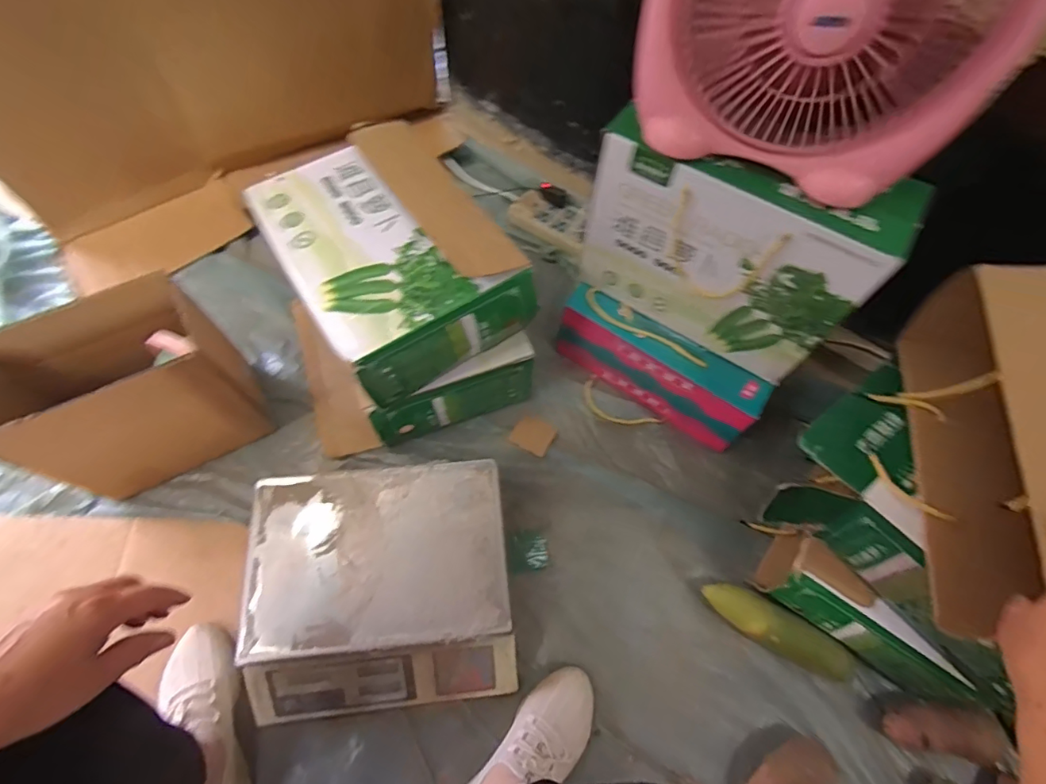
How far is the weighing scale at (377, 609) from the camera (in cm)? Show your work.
Endpoints: (241, 595), (510, 596)
Real span ~ 36.7 cm
Span in pixels = sqrt((510 - 241)**2 + (596 - 595)**2) = 269 px
Focal length ~ 510 px
Depth = focal length * real span / span in pixels = 510 * 36.7 / 269 = 69.6 cm
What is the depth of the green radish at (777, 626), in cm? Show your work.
Endpoints: (702, 585), (853, 676)
Real span ~ 24.8 cm
Span in pixels = sqrt((853 - 702)**2 + (676 - 585)**2) = 176 px
Depth = focal length * real span / span in pixels = 510 * 24.8 / 176 = 71.9 cm
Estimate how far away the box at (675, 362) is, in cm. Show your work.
Endpoints: (561, 318), (754, 423)
Real span ~ 36.2 cm
Span in pixels = sqrt((754 - 561)**2 + (423 - 318)**2) = 220 px
Depth = focal length * real span / span in pixels = 510 * 36.2 / 220 = 83.9 cm
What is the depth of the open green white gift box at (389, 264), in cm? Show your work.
Endpoints: (337, 150), (462, 363)
Real span ~ 35.7 cm
Span in pixels = sqrt((462 - 337)**2 + (363 - 150)**2) = 247 px
Depth = focal length * real span / span in pixels = 510 * 35.7 / 247 = 73.7 cm
